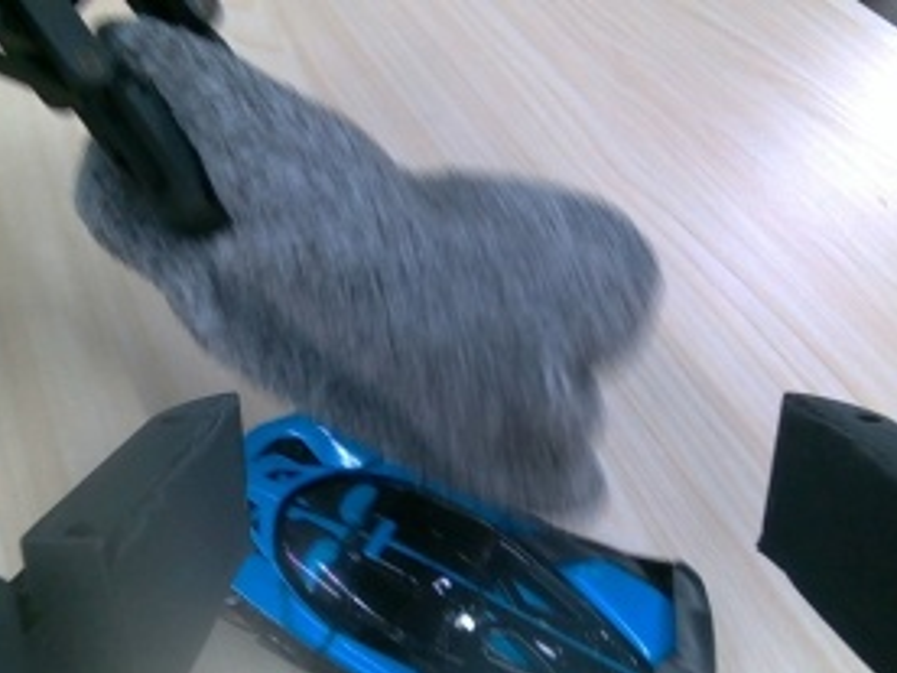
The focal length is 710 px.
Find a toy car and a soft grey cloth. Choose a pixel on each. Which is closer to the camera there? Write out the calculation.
Toy car: pixel (518, 638), depth ~ 17.6 cm
Soft grey cloth: pixel (424, 300), depth ~ 15.0 cm
Compare the depths: 15.0 < 17.6
Closer: soft grey cloth
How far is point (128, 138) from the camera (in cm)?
14.7
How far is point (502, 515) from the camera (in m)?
0.20
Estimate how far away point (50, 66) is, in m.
0.14
